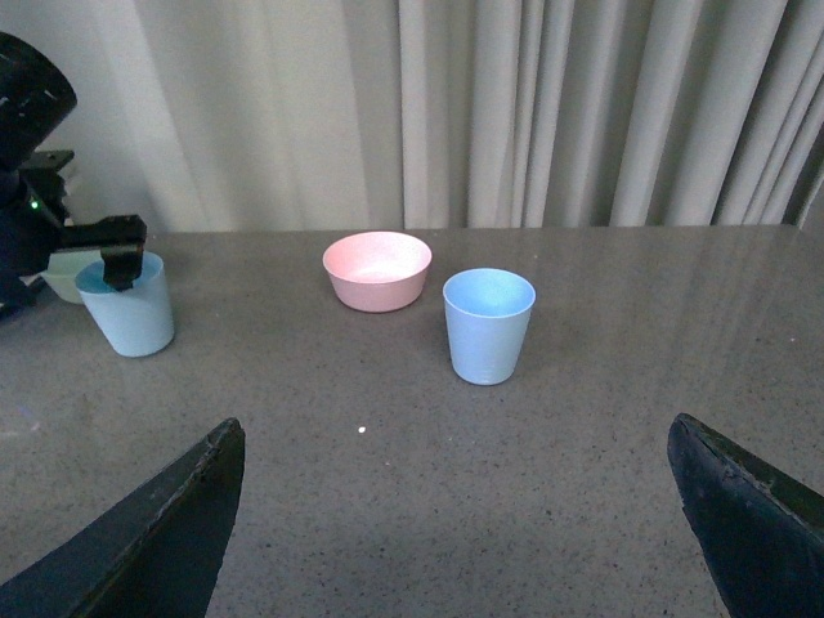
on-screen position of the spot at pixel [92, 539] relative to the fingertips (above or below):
below
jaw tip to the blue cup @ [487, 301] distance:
37.9 cm
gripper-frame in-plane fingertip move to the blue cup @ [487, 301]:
right 6.0 cm, down 15.7 cm
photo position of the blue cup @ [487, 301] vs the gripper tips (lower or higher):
higher
